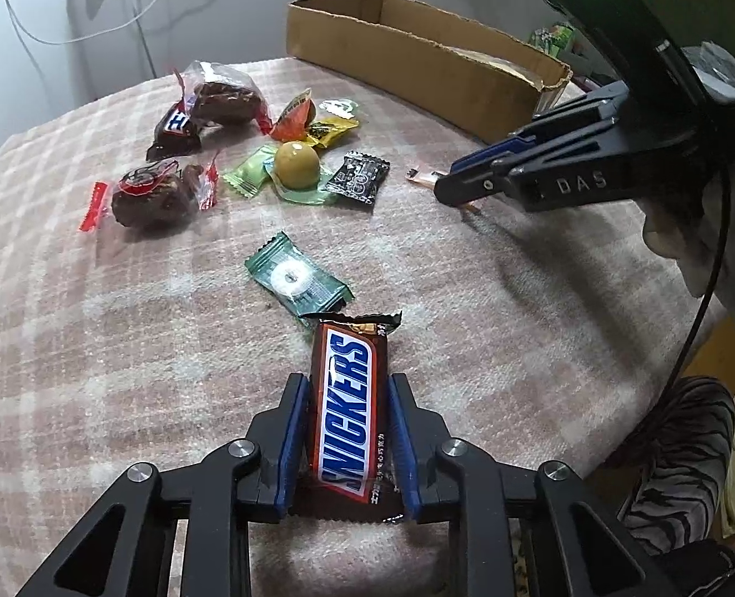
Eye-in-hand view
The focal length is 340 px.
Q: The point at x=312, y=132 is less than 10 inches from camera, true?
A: yes
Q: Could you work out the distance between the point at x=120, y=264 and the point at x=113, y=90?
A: Just about 26.6 inches.
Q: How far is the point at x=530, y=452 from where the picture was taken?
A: About 4.7 inches from the camera.
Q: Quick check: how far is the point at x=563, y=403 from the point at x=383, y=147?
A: Approximately 7.2 inches.
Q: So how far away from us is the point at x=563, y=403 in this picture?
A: Its depth is about 5.2 inches.
